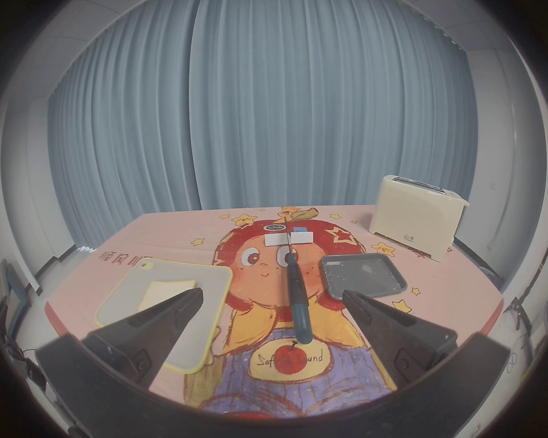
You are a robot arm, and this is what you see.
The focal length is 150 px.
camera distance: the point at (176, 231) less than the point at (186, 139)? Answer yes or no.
yes
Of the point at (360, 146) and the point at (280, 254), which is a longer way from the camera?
point at (360, 146)
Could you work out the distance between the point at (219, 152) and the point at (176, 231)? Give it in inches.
27.9
